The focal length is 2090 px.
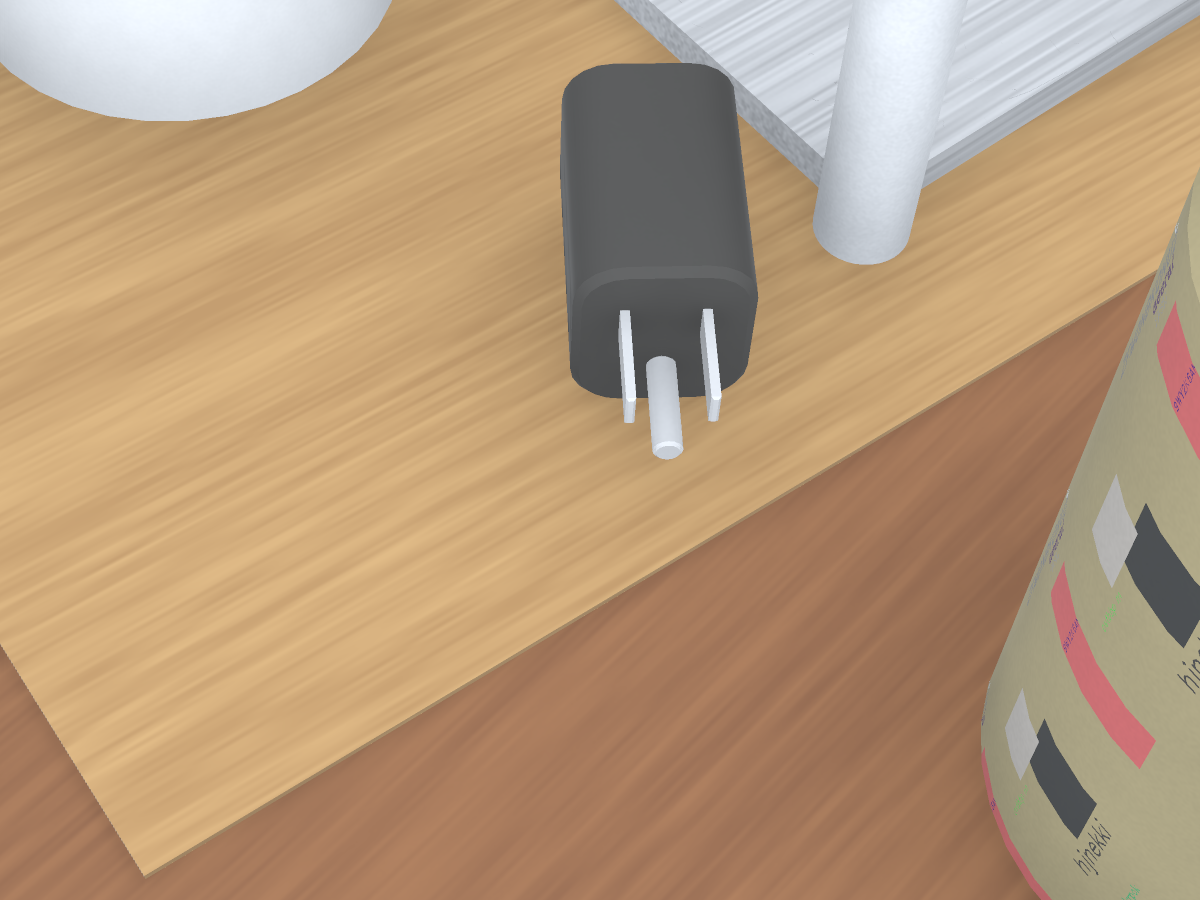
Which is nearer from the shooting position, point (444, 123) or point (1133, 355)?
point (1133, 355)

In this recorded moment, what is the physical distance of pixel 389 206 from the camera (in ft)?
1.184

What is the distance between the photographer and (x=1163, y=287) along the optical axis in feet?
0.718

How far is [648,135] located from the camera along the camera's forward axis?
1.074ft

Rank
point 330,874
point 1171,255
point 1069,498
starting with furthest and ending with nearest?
1. point 330,874
2. point 1069,498
3. point 1171,255

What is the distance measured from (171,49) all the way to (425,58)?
1.91 inches

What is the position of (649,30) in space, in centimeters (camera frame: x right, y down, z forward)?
(0.9, -7.8, 38.6)

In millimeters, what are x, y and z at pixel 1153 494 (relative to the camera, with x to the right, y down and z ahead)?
(59, 5, 224)

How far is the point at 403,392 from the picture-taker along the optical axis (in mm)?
339

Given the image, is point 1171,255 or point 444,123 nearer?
point 1171,255

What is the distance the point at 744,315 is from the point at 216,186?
10.1 cm

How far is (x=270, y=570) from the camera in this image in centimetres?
32.0

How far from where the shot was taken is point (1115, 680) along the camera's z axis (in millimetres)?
245

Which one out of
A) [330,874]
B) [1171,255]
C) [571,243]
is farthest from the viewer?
[571,243]

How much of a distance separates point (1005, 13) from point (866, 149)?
0.065 meters

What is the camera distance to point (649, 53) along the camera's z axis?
384 millimetres

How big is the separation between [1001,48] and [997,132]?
0.017m

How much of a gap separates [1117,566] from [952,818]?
0.077m

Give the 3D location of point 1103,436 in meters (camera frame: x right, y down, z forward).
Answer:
(0.058, -0.002, 0.241)

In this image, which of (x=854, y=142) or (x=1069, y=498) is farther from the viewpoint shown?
(x=854, y=142)

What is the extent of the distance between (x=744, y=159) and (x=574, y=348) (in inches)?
2.46

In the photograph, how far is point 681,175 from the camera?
323 millimetres

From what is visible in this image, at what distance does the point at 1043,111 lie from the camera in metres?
0.379
